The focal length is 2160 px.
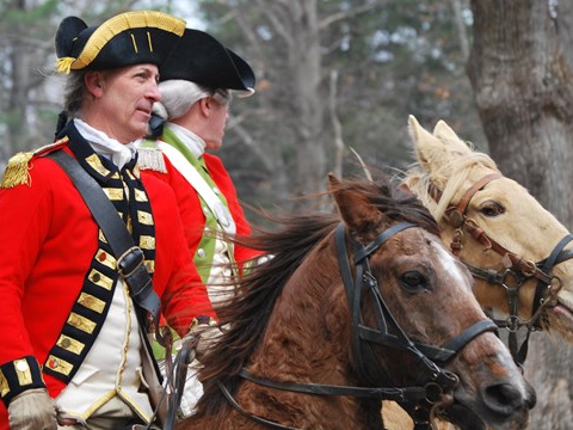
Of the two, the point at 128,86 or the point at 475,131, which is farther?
the point at 475,131

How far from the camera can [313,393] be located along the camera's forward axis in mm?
7561

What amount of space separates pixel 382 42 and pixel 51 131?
11584mm

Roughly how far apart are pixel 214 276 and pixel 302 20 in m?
37.9

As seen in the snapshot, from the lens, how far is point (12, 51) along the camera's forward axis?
5889 cm

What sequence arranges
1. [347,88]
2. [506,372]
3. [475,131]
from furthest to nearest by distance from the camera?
[347,88], [475,131], [506,372]

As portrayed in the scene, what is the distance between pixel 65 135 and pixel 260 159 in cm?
5347

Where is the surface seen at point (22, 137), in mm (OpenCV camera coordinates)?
(-6581, -1917, 53655)

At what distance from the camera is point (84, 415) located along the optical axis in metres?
7.77

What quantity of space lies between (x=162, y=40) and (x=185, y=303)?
3.59 feet

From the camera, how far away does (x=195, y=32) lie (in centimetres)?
1142

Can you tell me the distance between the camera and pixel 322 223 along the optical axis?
827 cm

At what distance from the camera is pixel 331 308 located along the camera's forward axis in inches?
300

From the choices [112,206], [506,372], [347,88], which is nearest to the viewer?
[506,372]

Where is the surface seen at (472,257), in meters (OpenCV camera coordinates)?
(0.97, 0.22, 11.27)

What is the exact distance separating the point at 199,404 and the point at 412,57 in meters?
50.2

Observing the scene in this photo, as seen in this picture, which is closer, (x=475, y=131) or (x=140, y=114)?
(x=140, y=114)

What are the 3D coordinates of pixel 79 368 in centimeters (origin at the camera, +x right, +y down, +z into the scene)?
(-76, 56, 790)

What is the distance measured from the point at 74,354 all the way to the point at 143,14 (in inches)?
67.8

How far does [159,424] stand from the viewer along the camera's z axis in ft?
26.9

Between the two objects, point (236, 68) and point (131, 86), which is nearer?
point (131, 86)

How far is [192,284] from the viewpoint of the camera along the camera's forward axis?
8.92m

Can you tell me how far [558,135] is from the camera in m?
16.8
